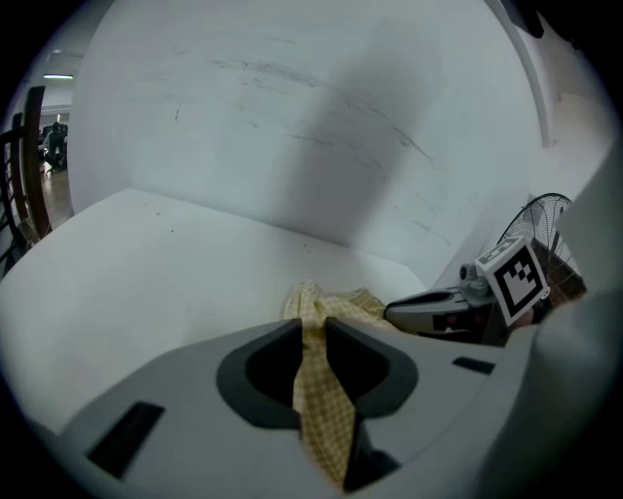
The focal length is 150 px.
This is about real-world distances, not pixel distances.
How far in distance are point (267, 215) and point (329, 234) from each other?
147 mm

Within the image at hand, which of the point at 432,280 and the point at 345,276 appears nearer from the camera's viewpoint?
the point at 345,276

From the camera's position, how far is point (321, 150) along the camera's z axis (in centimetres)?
24.1

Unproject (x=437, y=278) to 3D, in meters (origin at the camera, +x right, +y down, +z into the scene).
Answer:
(0.564, 0.130, 0.535)

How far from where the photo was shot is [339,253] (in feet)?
1.078

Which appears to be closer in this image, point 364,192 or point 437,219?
point 364,192

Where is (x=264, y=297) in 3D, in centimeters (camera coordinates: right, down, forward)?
(-5.8, 5.9, 16.9)

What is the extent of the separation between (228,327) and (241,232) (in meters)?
0.171

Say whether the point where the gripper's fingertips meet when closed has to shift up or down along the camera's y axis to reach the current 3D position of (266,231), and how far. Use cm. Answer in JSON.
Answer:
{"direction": "up", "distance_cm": 8.9}

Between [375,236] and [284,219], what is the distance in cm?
23.2

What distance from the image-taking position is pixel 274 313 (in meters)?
0.158

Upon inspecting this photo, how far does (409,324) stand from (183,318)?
248 millimetres

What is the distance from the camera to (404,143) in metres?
0.241

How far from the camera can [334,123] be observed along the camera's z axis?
0.704 feet

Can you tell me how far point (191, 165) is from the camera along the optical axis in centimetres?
21.5

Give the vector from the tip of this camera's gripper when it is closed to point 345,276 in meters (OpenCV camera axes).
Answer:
(0.055, -0.002, 0.162)

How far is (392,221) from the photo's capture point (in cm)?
34.4

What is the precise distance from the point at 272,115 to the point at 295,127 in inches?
1.82

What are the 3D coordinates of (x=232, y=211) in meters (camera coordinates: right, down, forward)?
(-0.169, -0.081, 0.281)

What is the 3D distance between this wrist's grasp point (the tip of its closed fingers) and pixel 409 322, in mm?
122

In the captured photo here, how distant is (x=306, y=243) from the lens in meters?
0.309

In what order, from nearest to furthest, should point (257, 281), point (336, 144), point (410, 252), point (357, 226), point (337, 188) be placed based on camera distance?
point (257, 281), point (336, 144), point (337, 188), point (357, 226), point (410, 252)

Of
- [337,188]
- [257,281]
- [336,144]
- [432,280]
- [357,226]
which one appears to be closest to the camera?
[257,281]

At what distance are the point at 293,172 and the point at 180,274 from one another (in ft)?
0.800

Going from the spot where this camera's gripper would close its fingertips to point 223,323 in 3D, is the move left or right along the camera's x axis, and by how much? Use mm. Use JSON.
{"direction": "left", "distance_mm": 97}

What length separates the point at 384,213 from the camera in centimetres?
32.9
